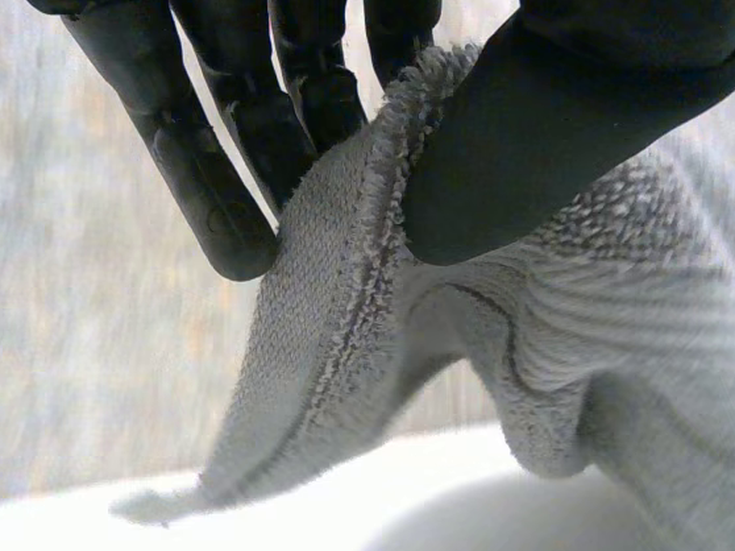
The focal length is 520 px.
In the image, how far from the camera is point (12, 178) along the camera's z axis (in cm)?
55.3

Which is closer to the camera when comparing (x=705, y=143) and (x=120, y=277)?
(x=120, y=277)

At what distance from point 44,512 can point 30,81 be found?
445 mm

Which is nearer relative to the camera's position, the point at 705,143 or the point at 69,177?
the point at 69,177

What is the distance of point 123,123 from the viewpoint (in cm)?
57.3

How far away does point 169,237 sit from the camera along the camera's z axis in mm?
582

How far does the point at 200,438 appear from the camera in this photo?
1.925 ft

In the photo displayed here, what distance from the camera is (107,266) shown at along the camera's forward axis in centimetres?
57.0

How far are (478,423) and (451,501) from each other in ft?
0.667

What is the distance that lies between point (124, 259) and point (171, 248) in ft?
0.167

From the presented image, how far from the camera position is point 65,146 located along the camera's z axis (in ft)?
1.846

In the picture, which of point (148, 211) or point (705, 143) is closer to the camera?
point (148, 211)

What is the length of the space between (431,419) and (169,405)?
1.007ft

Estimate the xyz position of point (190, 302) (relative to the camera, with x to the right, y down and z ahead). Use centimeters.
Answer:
(-19.8, 3.0, 58.6)

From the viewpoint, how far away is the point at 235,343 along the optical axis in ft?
1.950

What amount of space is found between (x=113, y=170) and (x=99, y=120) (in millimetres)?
57

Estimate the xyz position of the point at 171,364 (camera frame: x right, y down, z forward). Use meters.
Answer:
(-0.217, 0.099, 0.581)

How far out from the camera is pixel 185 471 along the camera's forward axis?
0.583 metres

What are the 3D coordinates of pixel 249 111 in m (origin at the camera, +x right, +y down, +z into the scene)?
(-0.032, -0.044, 0.139)

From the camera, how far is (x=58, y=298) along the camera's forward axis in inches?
22.08

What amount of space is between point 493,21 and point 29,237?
60.7cm
